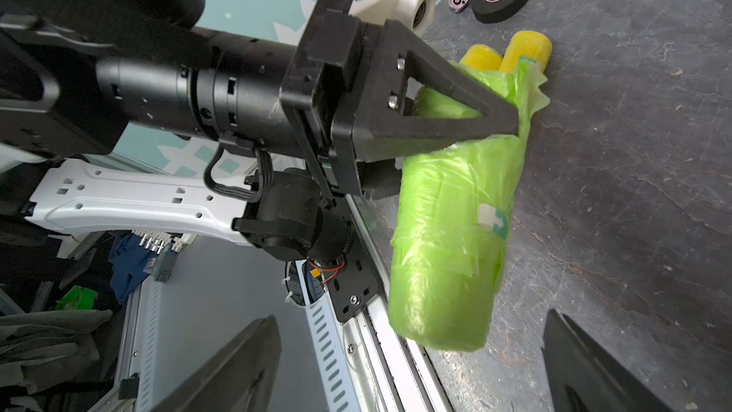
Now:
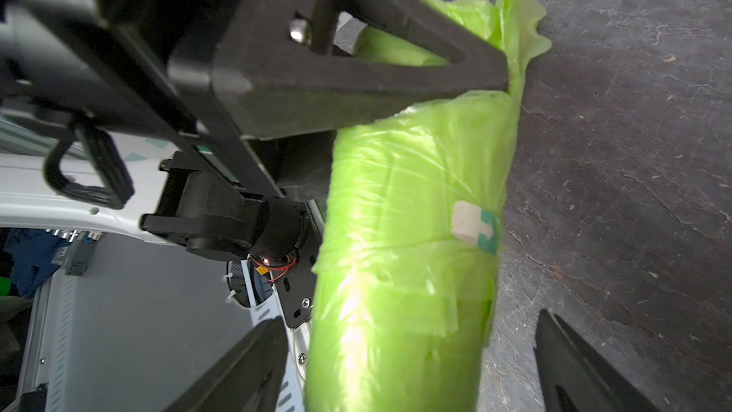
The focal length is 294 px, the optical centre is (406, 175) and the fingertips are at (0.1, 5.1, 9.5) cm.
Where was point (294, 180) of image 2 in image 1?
[372, 186]
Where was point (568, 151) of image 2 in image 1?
[584, 160]
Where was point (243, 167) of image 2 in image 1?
[346, 176]
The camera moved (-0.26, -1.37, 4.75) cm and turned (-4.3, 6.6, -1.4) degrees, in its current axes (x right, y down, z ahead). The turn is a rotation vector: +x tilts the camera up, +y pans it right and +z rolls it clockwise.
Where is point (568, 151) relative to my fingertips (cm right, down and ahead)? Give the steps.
Match in image 1: (584, 160)
Lens distortion: small
Corrected for the turn = (584, 160) rotated by (4.3, -6.6, 1.4) degrees = (542, 143)
Shift in x = 542 - 568 = -26 px
Pixels from centre = 542 - 406 = 136 px
Depth = (focal length * move right - pixels from centre * move ahead) / shift = (294 * (-0.26) - 136 * 4.75) / (-26) = (-76.44 - 646) / (-26) = -722.44 / (-26) = 27.8 cm
Right of the camera ≈ 15.4 cm
Down from the camera ≈ -2.0 cm
From the fingertips = (right, down, depth) - fingertips = (15.4, -2.0, 27.8) - (0.1, 5.1, 9.5) = (15.3, -7.1, 18.3) cm
Between the fingers? no
